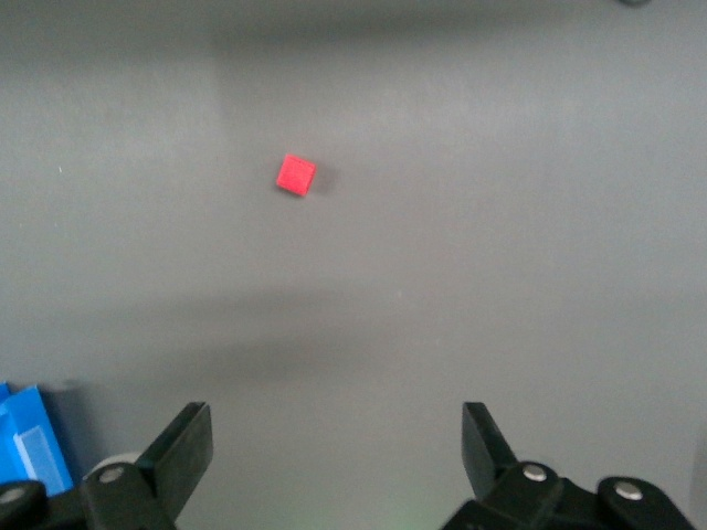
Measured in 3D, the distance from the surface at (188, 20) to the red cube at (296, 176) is 21.8 cm.
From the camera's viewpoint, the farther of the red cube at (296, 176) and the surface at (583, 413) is the surface at (583, 413).
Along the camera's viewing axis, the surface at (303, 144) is 52.2 cm out.
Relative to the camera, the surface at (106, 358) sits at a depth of 58.2 cm.
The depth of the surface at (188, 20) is 48.9 cm.
